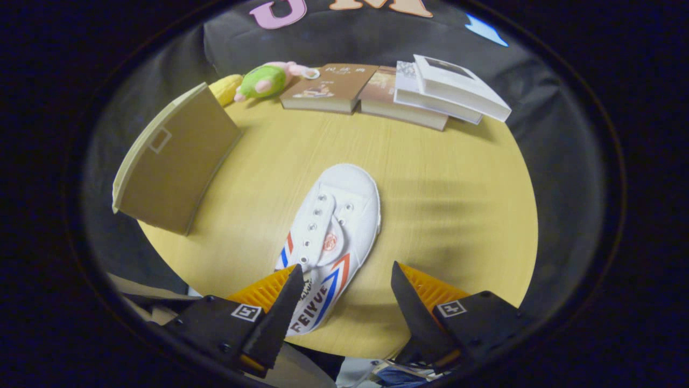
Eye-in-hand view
Of the point at <392, 331> and the point at <430, 147>, which one is farther from the camera? Format: JSON Answer: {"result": "point at <430, 147>"}
The point at <219, 175> closer than the point at <281, 113>? Format: JSON Answer: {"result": true}
For the log: distance between the point at <281, 113> and the point at <317, 117> (cm)? Format: JSON Answer: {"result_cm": 9.8}
Distance between the point at <219, 175> and the point at <322, 106> please
In cm, please. Format: JSON Answer: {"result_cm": 25.7}
What's the z-distance of the point at <482, 137> from the camera (cm)? Format: JSON Answer: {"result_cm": 27.1}
